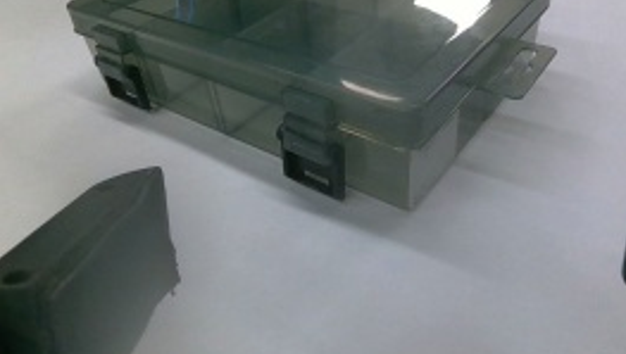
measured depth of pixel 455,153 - 203 mm.
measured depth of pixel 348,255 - 177 mm.
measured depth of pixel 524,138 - 212 mm.
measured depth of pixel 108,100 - 272 mm.
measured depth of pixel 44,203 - 217 mm.
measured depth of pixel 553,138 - 210 mm.
